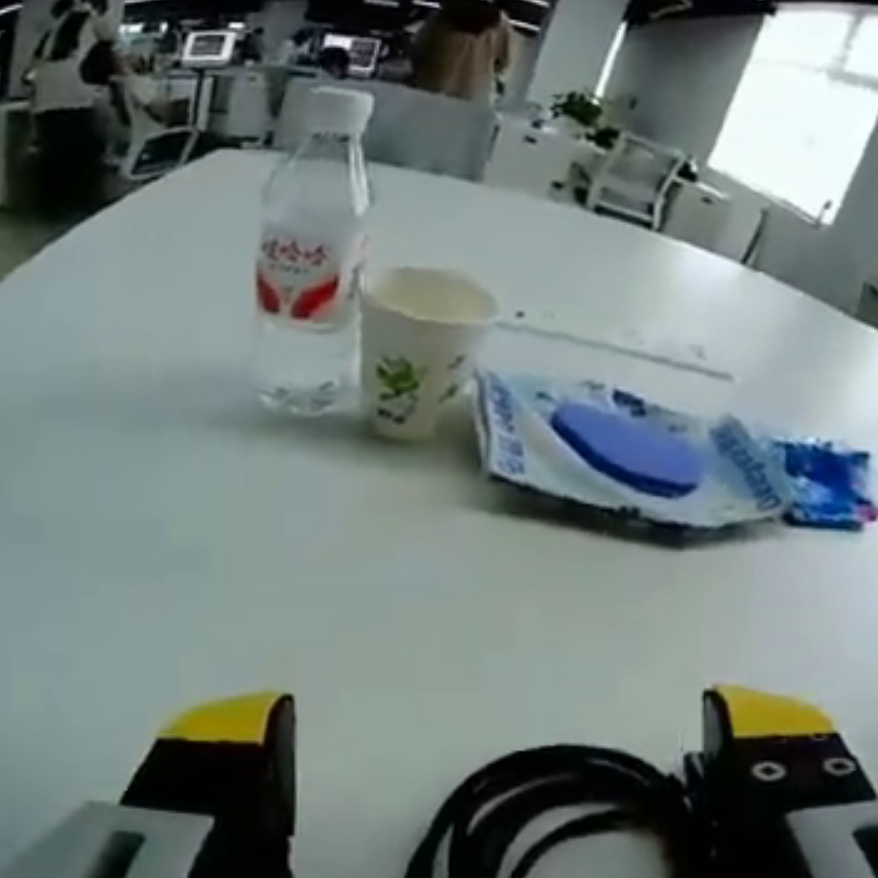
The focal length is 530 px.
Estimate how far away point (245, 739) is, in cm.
8.3
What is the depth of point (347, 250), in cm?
22.7
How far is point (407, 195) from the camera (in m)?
0.695
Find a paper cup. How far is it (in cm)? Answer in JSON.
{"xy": [425, 347], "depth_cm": 24.6}
